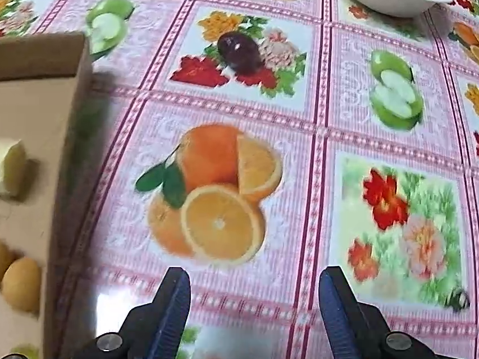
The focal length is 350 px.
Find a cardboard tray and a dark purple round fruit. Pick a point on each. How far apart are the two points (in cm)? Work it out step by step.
Cardboard tray: at (7, 87), depth ≈ 20.3 cm
Dark purple round fruit: at (237, 50), depth ≈ 22.7 cm
Offset across the image ≈ 17.4 cm
Depth offset = 22.7 - 20.3 = 2.4 cm
Total distance = √(offset across the image² + depth offset²) = √(17.4² + 2.4²) = 17.6 cm
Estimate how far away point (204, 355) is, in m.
0.15
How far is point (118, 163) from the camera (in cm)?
19.6
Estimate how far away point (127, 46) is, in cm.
24.1
